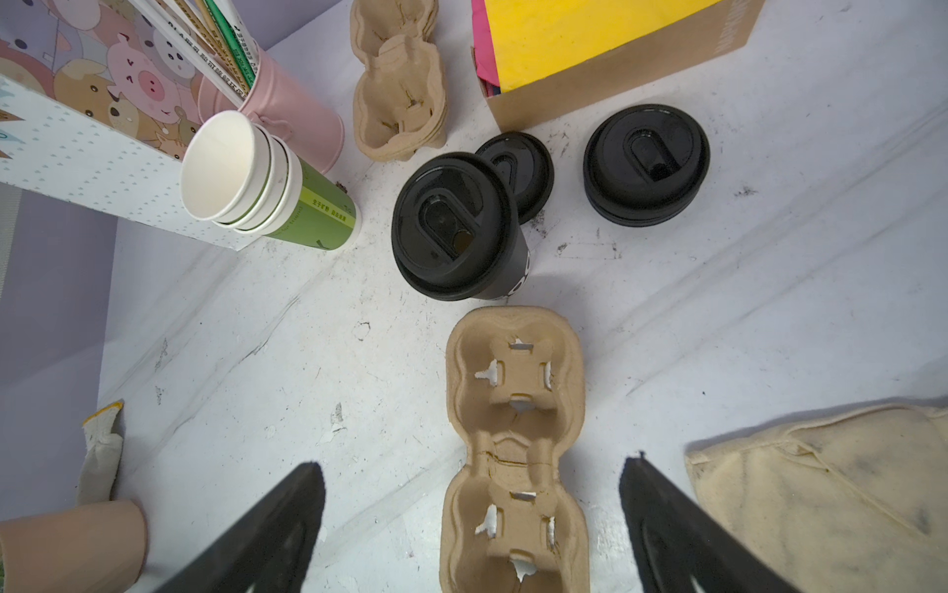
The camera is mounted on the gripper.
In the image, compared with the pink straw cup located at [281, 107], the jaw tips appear lower.
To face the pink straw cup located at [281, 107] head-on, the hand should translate 188 millimeters to the left and 87 millimeters up.
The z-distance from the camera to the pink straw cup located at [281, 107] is 345 millimeters.
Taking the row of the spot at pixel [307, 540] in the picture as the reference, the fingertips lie above it.
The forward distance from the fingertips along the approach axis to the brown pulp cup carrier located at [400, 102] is 355 millimeters.
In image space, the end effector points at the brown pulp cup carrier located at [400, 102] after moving up.
